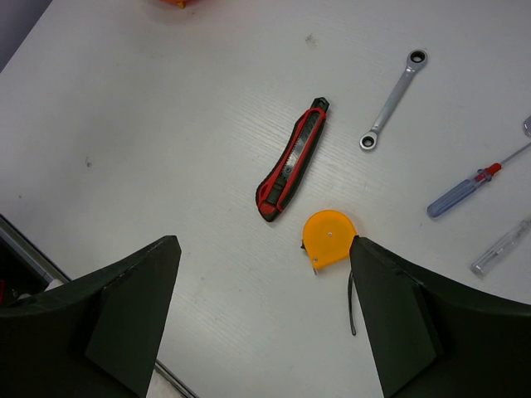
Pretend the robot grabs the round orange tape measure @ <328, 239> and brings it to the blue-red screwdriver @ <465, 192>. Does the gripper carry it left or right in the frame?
right

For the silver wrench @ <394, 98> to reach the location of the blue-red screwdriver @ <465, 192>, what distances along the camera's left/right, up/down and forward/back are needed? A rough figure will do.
2 inches to the right / 4 inches down / 2 inches back

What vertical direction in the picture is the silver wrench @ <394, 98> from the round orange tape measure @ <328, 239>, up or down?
up

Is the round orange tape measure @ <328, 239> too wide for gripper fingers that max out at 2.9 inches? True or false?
false

